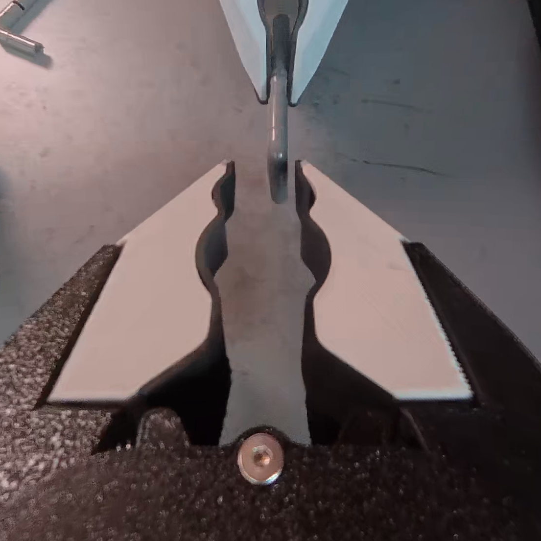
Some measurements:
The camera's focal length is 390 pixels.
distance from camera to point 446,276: 3 inches
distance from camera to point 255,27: 5 inches
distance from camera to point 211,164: 7 inches
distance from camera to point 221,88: 8 inches
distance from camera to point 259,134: 7 inches
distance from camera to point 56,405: 3 inches
